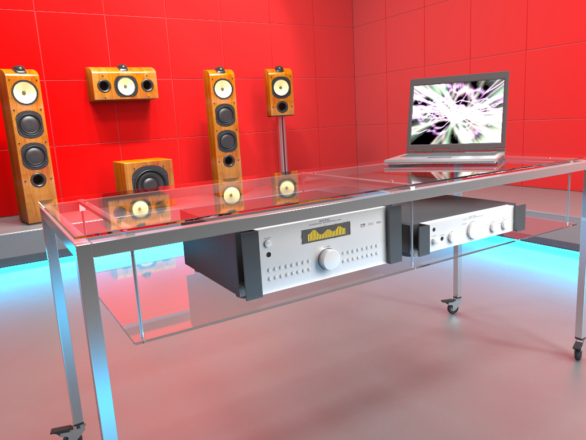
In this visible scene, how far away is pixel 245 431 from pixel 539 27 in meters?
3.48

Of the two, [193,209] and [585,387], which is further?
[585,387]

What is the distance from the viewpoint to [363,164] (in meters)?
1.74

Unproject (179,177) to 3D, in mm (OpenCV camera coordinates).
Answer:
(-1009, -375, 4530)

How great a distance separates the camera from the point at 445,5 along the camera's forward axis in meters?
4.26

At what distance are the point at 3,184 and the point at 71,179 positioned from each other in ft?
1.55

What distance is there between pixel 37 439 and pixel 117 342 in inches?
25.1

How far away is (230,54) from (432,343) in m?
3.53

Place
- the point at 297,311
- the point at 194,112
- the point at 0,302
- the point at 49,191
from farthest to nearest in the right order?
1. the point at 194,112
2. the point at 49,191
3. the point at 0,302
4. the point at 297,311

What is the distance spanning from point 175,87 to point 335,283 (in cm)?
365

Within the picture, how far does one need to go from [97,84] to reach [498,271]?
311 centimetres

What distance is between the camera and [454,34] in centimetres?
423

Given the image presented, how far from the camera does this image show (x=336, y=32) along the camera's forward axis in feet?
17.0

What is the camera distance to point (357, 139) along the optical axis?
18.1 ft

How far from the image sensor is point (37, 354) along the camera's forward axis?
201 centimetres

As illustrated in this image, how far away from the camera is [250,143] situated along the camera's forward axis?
15.9 ft

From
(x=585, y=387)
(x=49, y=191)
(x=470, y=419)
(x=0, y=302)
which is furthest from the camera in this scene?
(x=49, y=191)

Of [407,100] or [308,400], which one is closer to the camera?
[308,400]

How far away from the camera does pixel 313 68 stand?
5.11m

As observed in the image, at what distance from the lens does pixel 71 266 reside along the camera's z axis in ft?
10.8

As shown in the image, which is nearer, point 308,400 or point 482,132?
point 308,400

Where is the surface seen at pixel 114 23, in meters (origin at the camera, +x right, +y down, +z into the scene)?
(-1.43, -1.58, 4.07)

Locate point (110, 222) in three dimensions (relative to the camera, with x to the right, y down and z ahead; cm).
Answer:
(-33, 0, 93)
